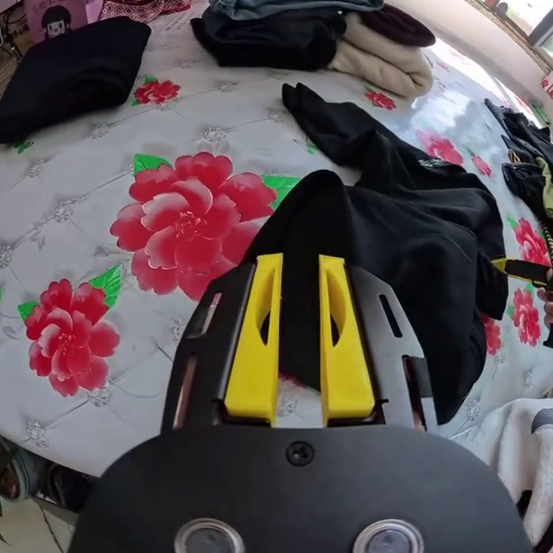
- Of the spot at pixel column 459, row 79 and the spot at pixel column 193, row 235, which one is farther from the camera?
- The spot at pixel column 459, row 79.
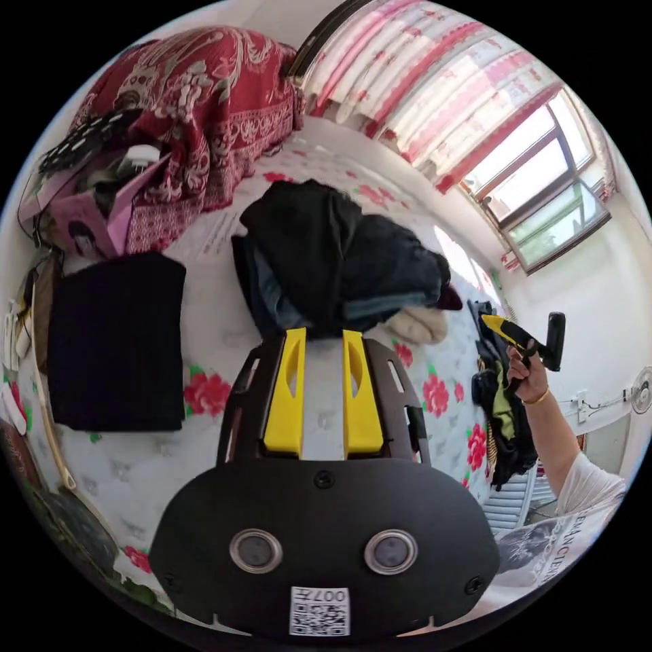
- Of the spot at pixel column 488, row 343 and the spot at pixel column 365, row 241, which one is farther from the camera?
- The spot at pixel column 488, row 343.
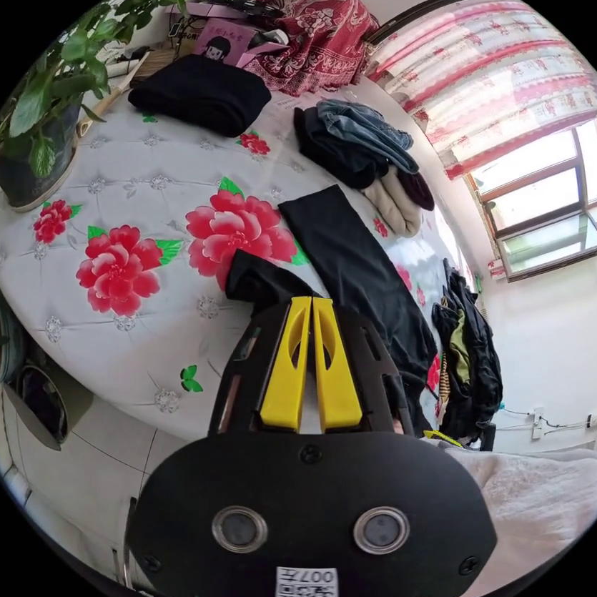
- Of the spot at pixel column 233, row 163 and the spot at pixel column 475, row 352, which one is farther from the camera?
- The spot at pixel column 475, row 352.
